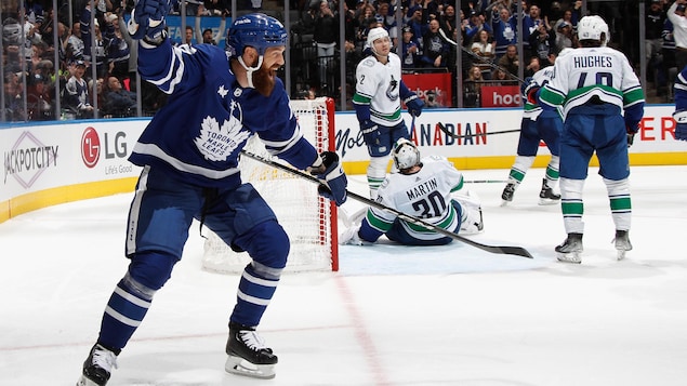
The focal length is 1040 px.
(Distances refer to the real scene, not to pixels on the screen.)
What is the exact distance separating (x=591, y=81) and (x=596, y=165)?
22.6 ft

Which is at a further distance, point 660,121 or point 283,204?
point 660,121

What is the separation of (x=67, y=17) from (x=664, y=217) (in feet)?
19.9

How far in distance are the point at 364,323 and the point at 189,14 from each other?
8.01 metres

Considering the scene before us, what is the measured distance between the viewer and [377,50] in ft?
25.7

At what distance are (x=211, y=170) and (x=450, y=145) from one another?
8797 millimetres

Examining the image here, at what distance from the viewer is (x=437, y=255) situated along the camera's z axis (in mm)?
5879

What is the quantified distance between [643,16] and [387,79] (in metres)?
5.89

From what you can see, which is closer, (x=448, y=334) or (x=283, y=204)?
(x=448, y=334)

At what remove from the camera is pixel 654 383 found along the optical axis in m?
3.26

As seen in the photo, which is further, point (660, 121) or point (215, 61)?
point (660, 121)

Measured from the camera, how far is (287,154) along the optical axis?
359 centimetres

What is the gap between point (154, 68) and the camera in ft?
9.80

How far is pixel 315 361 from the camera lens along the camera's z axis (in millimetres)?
3596

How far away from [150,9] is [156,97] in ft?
28.0

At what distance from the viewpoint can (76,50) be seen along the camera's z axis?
406 inches

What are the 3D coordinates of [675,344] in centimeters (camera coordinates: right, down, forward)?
(121, 55, 379)

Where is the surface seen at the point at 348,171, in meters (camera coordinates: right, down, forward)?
(0.06, -0.24, 11.65)

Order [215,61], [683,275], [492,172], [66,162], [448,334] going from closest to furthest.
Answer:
[215,61] < [448,334] < [683,275] < [66,162] < [492,172]

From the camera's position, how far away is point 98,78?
1069 cm

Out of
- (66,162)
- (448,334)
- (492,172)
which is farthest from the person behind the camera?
(492,172)

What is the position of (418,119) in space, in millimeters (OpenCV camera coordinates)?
(851, -838, 11852)

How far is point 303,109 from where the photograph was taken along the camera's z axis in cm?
577
